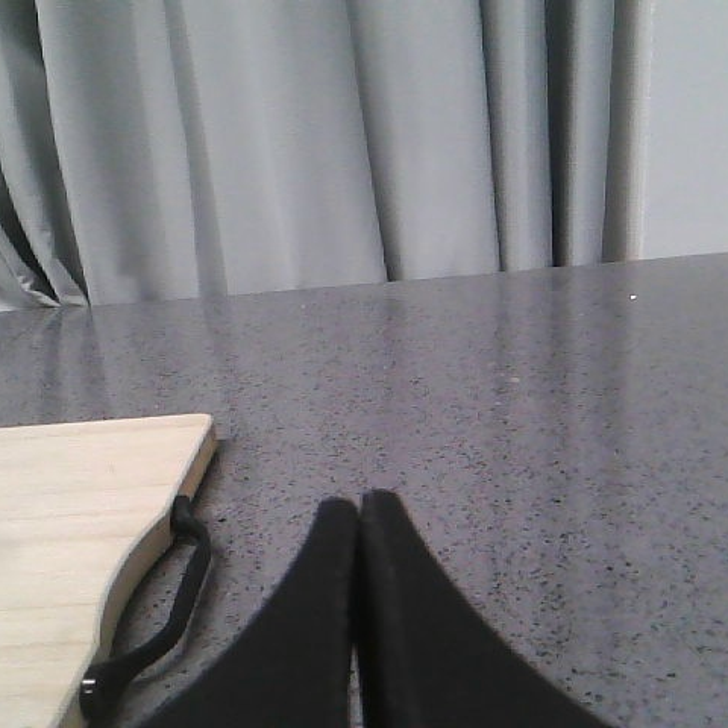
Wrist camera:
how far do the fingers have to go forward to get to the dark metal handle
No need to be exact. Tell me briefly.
The dark metal handle is 8 cm ahead.
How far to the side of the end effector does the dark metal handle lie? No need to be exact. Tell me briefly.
8 cm to the left.
